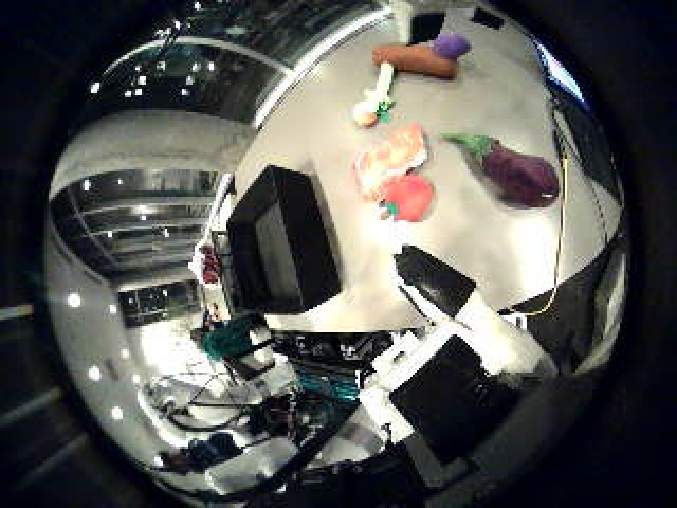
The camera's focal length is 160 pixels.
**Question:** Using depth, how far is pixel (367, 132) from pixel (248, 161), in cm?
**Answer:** The distance is about 68.4 cm.

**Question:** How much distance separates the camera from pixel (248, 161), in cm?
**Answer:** Somewhere near 70.9 cm.

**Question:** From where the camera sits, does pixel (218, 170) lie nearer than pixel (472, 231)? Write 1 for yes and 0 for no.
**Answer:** 0

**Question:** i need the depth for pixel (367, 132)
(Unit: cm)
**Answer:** Approximately 33.1 cm.

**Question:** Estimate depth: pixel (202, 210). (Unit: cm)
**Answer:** Estimated at 316.5 cm.

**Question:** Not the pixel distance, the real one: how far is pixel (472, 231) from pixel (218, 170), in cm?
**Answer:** My estimate is 208.0 cm.

